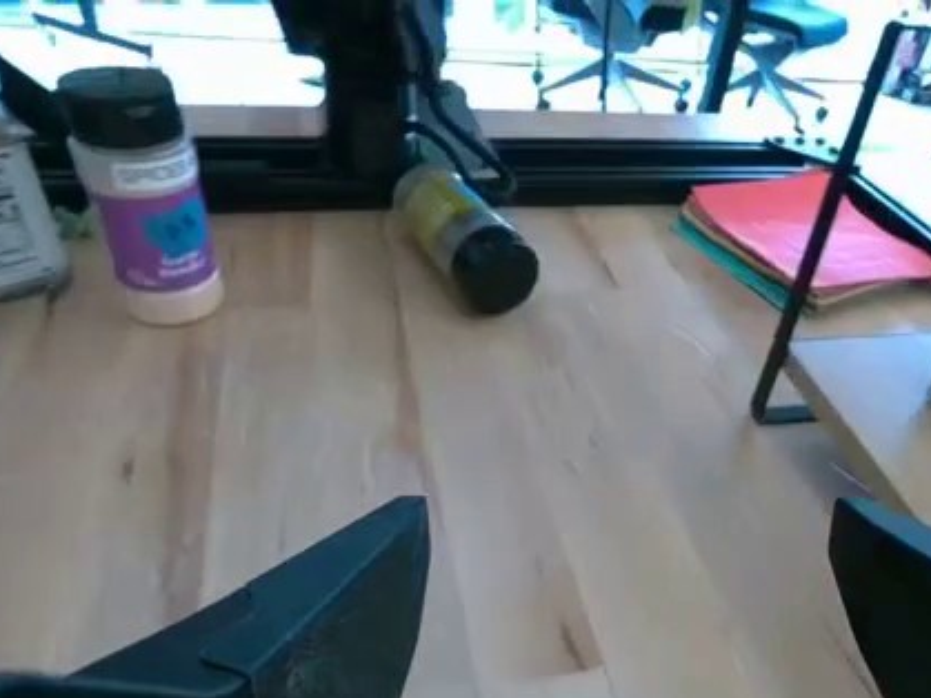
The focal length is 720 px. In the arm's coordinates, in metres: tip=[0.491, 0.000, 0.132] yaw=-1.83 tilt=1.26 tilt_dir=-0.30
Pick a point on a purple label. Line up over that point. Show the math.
Purple label: at (167, 241)
Going straight down, the gripper lands: below the image
Error right in the image ≈ -0.187 m
Error up in the image ≈ 0.230 m
Image right, in the arm's axes = (cos(yaw), sin(yaw)) = (cos(-1.83), sin(-1.83)) = (-0.256, -0.967)
Image up, in the arm's axes = (-sin(yaw), cos(yaw)) = (0.967, -0.256)
Move = error right × image right + error up × image up = -0.187 × (-0.256, -0.967) + 0.230 × (0.967, -0.256) = (0.270, 0.122) m
Target = tip + move = (0.491, 0.000) + (0.270, 0.122) = (0.761, 0.122) m
Distance to move = √(0.270² + 0.122²) = 0.296 m
Lined up before the move (within 0.02 m)? 0.296 ≥ 0.02, so no
